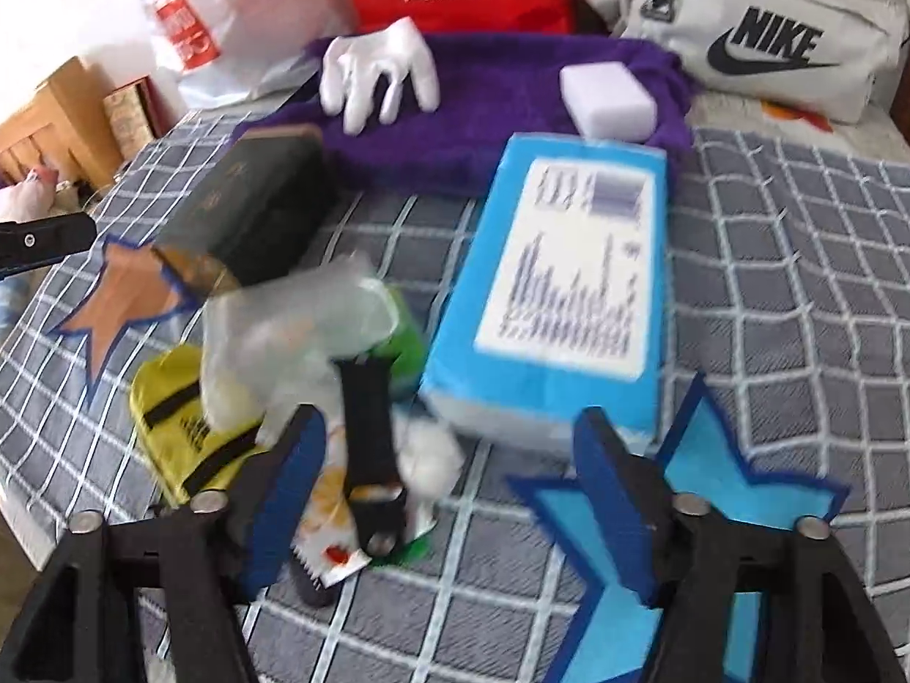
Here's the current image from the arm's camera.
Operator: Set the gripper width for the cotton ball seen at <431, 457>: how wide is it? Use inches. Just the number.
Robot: 1.1
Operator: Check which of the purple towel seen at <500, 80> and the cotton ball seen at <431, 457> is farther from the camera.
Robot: purple towel
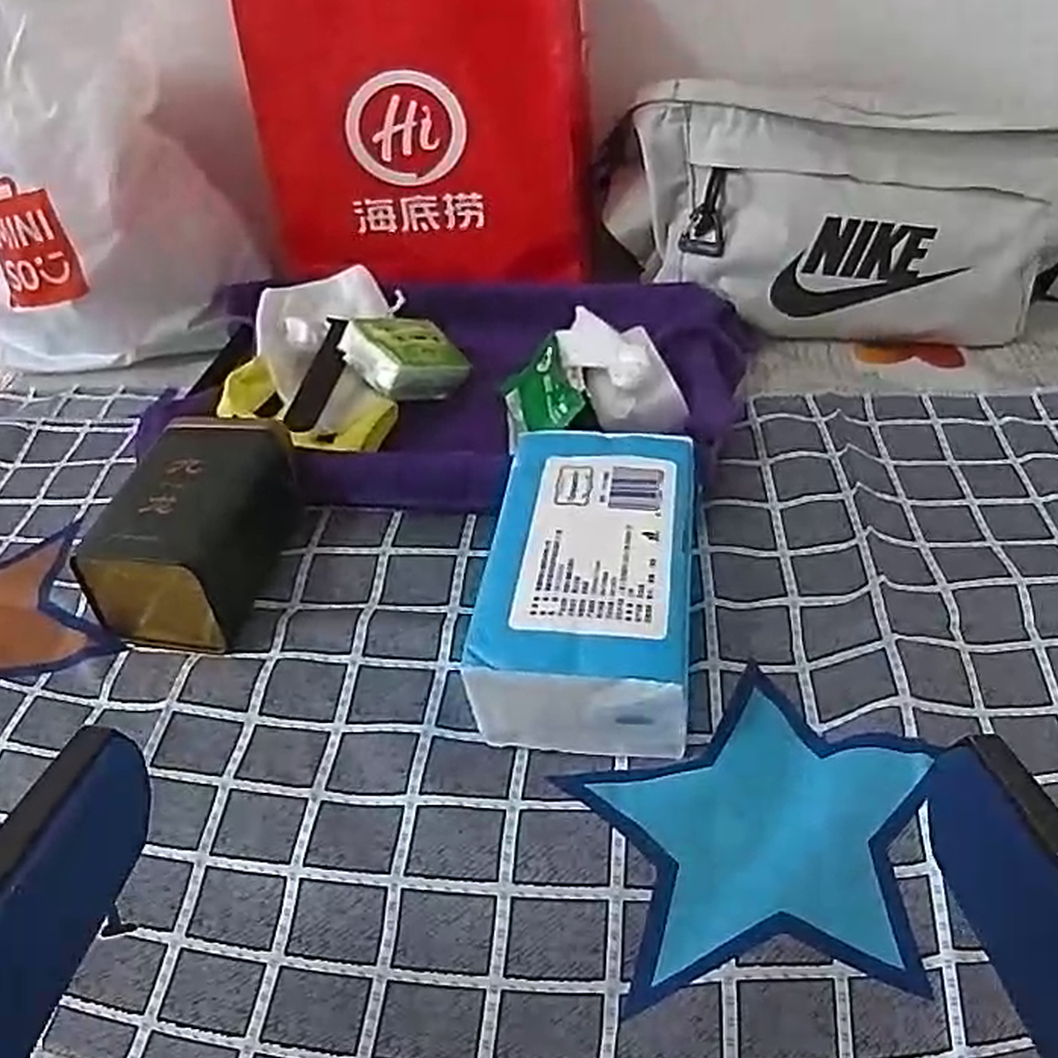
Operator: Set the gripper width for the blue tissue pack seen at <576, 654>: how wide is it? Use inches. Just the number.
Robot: 3.5
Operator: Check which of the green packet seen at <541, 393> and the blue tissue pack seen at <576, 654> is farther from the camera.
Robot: green packet
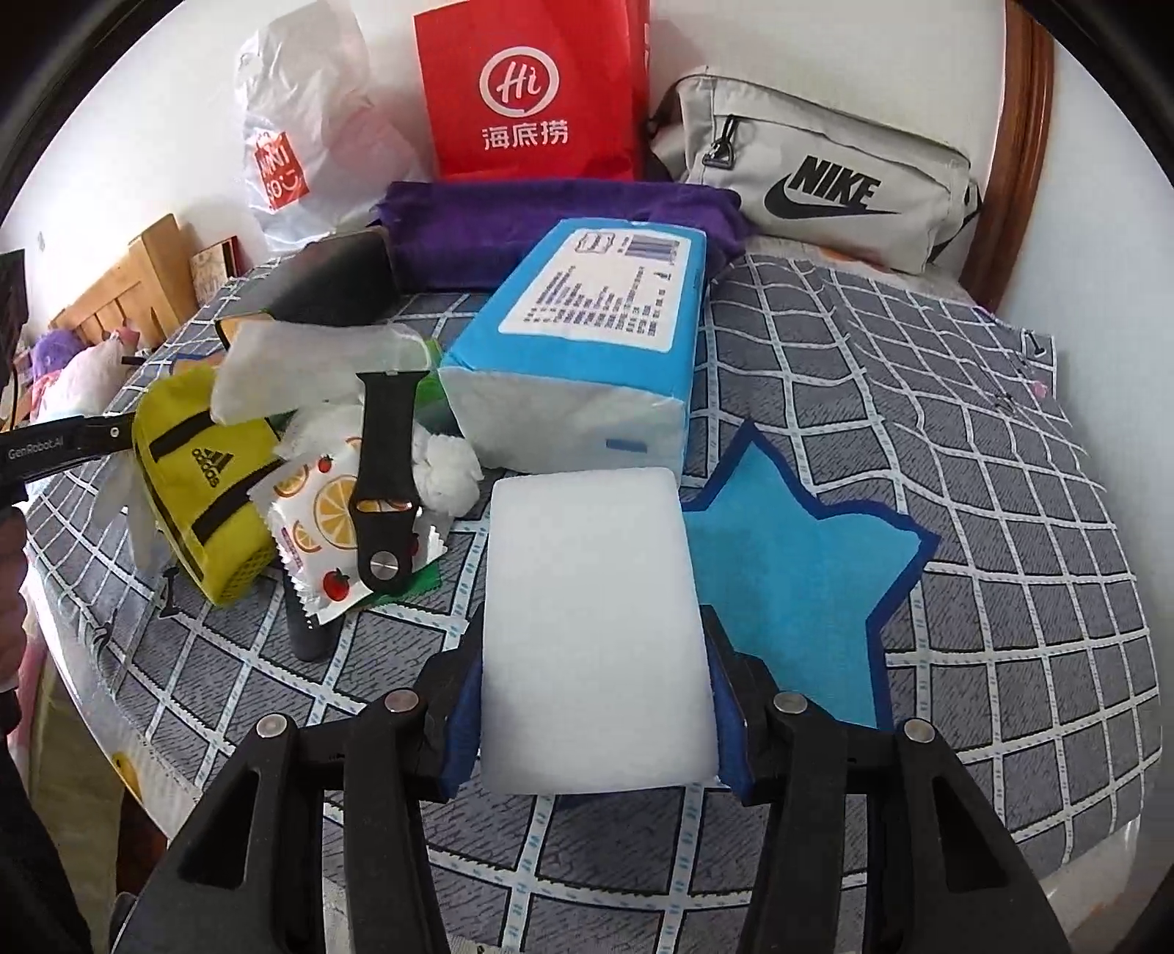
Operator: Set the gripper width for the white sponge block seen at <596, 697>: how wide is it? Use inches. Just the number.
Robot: 2.0
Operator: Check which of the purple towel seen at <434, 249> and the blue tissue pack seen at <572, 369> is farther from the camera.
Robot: purple towel
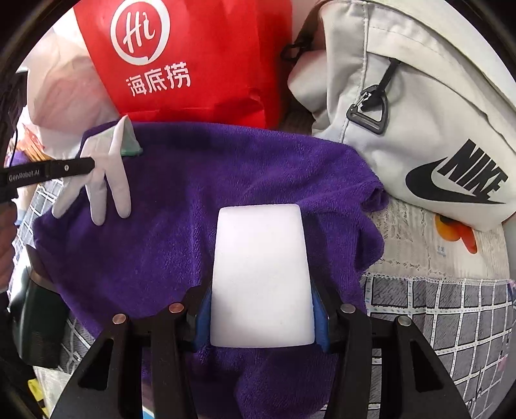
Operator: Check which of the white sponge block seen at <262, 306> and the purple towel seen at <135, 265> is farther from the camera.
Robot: purple towel
